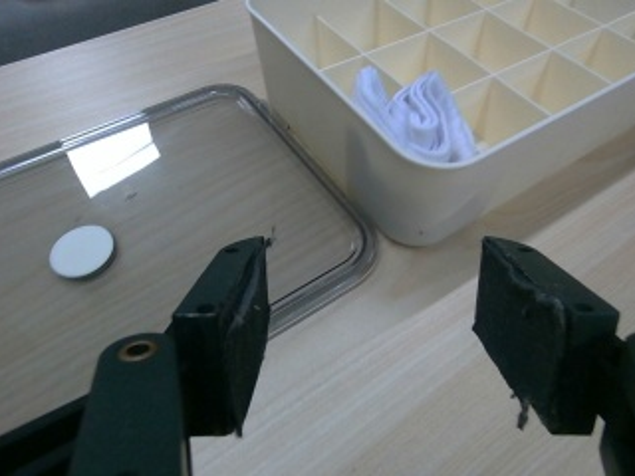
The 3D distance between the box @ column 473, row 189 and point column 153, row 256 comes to 18.2 cm.
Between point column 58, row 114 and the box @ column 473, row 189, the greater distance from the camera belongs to point column 58, row 114.
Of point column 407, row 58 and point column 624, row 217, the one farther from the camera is point column 407, row 58.
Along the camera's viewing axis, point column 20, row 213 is 27.8 cm out.
